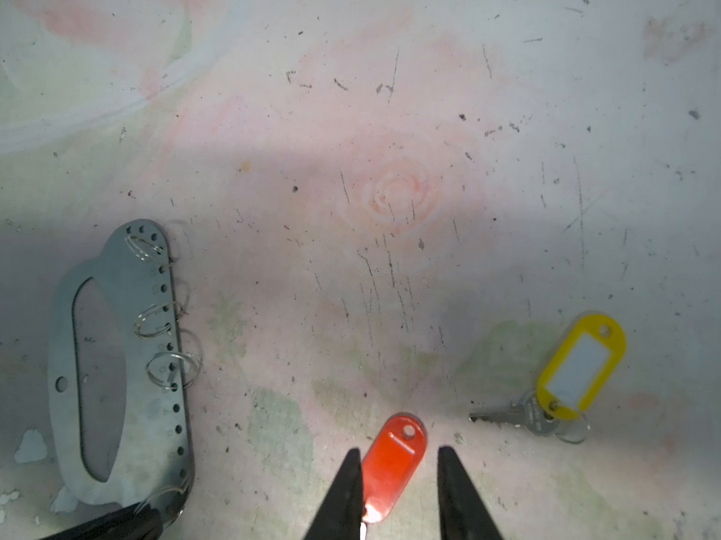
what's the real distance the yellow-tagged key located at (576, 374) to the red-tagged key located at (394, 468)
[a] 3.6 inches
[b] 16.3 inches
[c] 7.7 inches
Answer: a
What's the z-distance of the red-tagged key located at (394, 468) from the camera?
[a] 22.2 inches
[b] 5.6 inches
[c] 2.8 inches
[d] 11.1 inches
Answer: b
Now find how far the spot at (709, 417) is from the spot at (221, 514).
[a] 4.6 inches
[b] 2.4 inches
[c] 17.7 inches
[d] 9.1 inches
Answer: d
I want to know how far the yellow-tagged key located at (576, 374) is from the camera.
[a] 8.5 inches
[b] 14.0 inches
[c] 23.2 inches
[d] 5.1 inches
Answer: d
